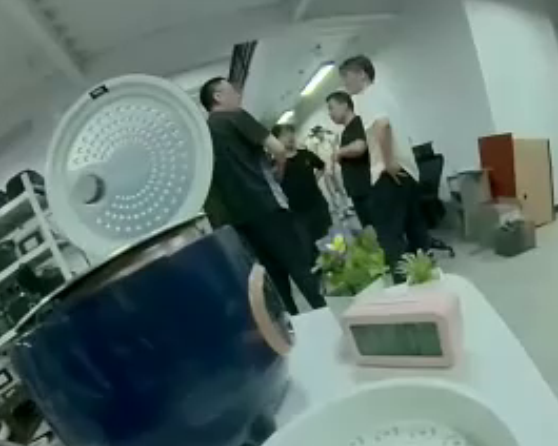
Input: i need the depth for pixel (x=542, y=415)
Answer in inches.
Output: 6.2
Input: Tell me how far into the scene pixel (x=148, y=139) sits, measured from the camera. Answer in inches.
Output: 19.8
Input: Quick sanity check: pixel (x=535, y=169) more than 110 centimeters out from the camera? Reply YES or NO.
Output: YES
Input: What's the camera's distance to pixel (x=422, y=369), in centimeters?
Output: 29.0
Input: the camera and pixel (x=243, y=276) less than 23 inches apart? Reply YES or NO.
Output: YES
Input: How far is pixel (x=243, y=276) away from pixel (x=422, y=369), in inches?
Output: 8.3
